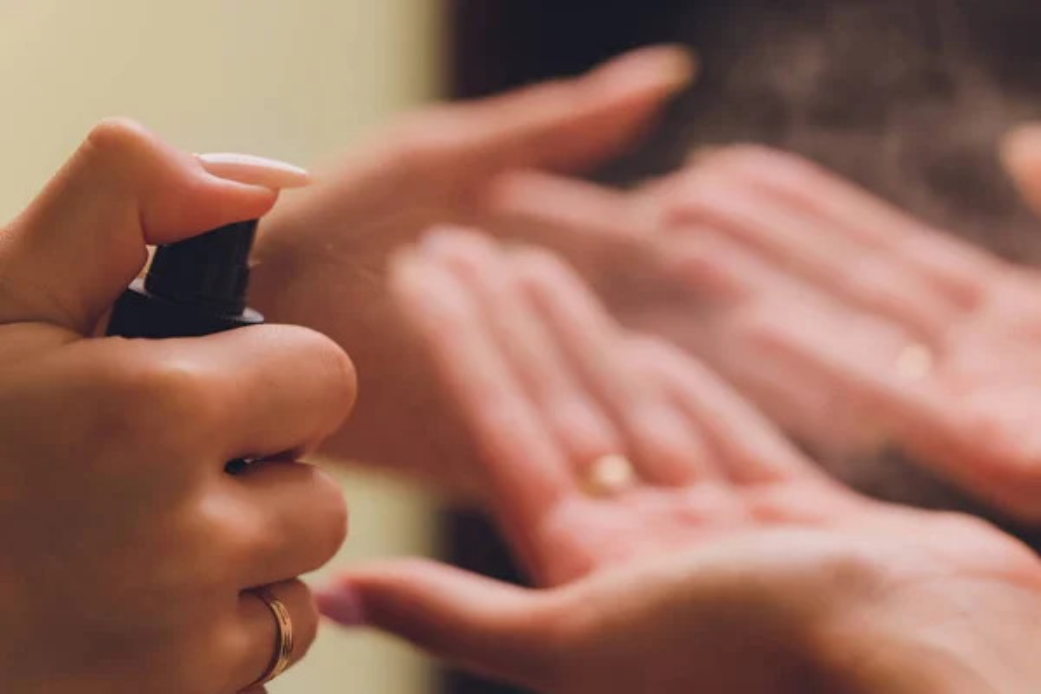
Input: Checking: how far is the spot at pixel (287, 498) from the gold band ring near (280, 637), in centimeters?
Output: About 2.6 cm
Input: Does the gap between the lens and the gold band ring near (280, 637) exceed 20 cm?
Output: Yes
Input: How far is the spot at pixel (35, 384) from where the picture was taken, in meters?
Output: About 0.241 m
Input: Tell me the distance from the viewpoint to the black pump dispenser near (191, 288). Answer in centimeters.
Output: About 25.4 cm
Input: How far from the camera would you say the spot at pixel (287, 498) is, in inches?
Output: About 10.5 in
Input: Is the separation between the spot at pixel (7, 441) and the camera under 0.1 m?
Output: No
